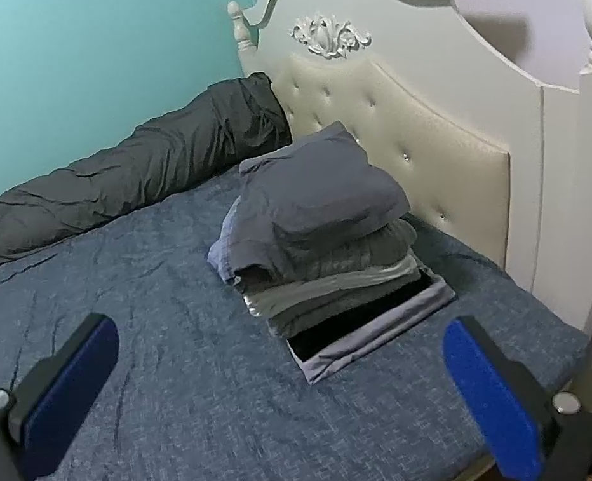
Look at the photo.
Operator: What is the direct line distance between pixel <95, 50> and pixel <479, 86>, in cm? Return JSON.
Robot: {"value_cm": 137.1}
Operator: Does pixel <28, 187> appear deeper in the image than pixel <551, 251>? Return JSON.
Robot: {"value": true}
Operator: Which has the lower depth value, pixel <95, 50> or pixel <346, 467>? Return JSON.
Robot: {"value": "pixel <346, 467>"}
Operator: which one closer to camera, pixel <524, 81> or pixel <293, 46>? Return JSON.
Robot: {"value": "pixel <524, 81>"}
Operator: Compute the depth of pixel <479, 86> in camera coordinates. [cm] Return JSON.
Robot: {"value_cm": 50.8}
